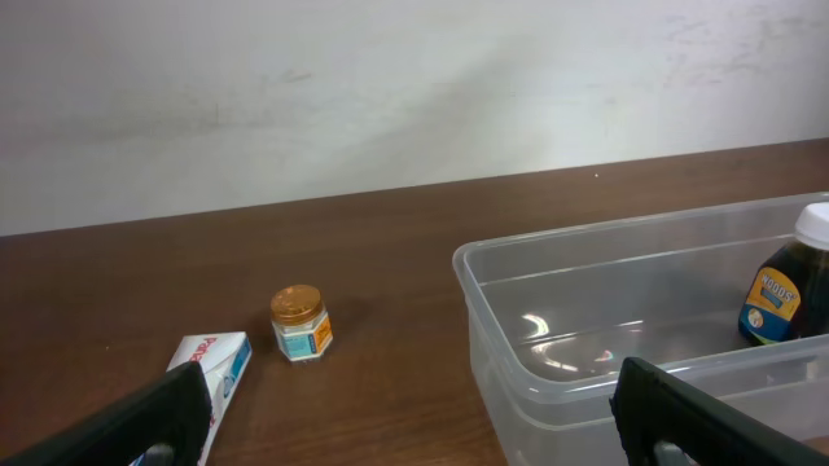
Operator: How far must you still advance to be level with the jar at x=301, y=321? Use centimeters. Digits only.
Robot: 18
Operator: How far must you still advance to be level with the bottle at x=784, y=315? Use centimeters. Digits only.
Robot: 16
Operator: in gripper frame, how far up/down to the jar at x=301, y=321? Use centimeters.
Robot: down 13
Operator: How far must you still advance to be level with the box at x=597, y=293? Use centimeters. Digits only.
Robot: 20
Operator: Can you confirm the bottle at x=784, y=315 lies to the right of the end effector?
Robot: yes
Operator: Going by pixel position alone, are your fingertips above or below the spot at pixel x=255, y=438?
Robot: above
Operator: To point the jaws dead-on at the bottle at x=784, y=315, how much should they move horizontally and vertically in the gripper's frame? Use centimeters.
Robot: right 26; down 11
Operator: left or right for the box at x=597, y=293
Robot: right
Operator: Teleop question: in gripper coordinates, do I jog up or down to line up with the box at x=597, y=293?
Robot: down
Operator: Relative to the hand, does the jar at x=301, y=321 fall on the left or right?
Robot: left
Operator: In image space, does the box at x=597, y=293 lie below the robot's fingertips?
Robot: no
